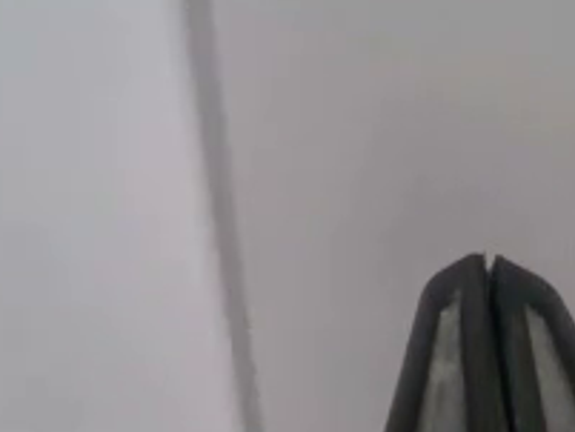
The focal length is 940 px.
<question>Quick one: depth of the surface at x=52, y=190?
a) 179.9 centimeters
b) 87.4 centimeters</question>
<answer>b) 87.4 centimeters</answer>
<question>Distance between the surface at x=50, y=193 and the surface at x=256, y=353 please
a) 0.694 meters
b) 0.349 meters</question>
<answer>b) 0.349 meters</answer>
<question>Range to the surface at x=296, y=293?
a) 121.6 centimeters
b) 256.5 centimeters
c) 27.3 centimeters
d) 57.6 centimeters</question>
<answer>d) 57.6 centimeters</answer>
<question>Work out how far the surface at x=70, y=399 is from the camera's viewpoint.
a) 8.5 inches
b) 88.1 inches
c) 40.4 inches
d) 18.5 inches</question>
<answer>c) 40.4 inches</answer>
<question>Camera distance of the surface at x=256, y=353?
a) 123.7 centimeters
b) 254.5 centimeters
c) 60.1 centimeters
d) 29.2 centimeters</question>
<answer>c) 60.1 centimeters</answer>
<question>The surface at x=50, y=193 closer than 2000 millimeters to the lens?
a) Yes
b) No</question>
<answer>a) Yes</answer>
